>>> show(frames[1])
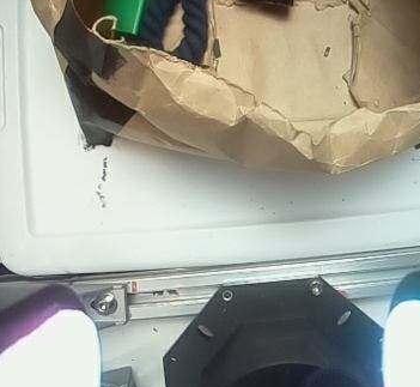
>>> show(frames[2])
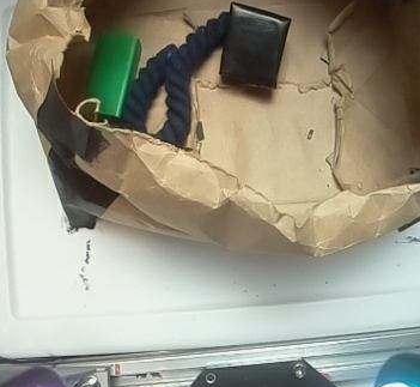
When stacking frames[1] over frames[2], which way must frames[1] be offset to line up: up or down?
down
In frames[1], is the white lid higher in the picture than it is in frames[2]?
yes
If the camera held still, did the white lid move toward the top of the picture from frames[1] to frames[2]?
no
